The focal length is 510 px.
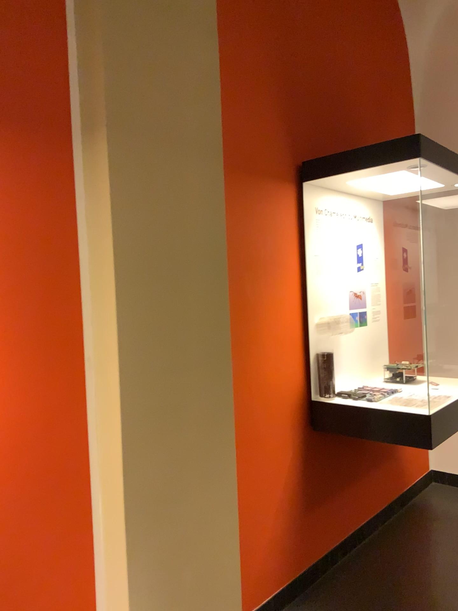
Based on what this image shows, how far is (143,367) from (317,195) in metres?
1.44

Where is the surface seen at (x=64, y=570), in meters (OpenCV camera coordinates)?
(-0.49, 0.81, 1.53)

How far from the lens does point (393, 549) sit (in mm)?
2773

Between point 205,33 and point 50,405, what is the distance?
56.0 inches

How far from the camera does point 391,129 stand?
337cm

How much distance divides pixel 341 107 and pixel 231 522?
7.30 ft

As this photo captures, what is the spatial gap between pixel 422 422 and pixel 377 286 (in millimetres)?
1104

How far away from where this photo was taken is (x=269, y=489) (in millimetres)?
2273

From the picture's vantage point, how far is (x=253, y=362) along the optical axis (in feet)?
7.27

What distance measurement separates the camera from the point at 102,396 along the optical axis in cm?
159

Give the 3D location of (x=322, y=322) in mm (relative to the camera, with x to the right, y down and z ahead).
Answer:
(485, 121, 2629)

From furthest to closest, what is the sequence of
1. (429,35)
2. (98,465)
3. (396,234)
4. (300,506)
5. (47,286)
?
(429,35) → (396,234) → (300,506) → (98,465) → (47,286)

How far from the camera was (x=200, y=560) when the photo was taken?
1794mm

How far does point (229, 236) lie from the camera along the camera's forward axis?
212 cm

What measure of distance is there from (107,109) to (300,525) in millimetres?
2027

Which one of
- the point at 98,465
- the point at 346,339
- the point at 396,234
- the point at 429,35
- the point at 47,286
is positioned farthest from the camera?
the point at 429,35

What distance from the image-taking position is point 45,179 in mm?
1514

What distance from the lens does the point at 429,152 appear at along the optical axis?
219 cm

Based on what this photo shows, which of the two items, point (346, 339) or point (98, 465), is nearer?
point (98, 465)

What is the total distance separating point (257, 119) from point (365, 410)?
1404 mm

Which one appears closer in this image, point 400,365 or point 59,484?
point 59,484

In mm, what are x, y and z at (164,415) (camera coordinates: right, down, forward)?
(-210, 386, 1688)

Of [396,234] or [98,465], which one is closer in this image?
[98,465]
